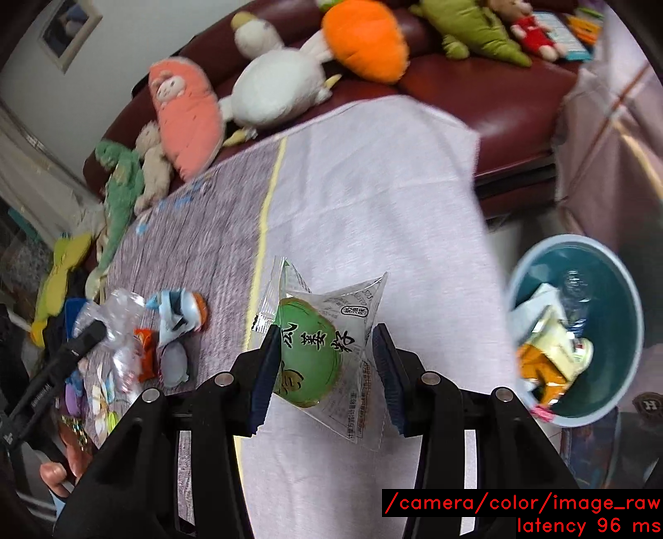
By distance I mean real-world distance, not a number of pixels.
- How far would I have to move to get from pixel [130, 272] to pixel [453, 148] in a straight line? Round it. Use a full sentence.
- The direct distance between pixel [130, 272] and pixel [453, 148] works out to 79 centimeters.
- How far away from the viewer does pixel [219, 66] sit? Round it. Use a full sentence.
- Looking through the camera, pixel [219, 66] is about 68 centimeters away.
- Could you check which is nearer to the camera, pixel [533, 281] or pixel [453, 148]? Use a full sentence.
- Of pixel [533, 281] and pixel [453, 148], nearest the camera position is pixel [533, 281].
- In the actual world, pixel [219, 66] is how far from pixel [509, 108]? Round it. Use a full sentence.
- In the real scene, pixel [219, 66] and pixel [509, 108] are separated by 96 centimeters, point to point.
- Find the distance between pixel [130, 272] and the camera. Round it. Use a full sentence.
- The camera sees pixel [130, 272] at a depth of 52 centimeters.
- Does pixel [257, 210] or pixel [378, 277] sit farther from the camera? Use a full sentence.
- Between pixel [378, 277] and pixel [257, 210], the one that lies farther from the camera is pixel [257, 210].
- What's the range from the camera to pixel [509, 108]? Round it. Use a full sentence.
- Relative to the camera, pixel [509, 108] sits at a depth of 36 centimeters.
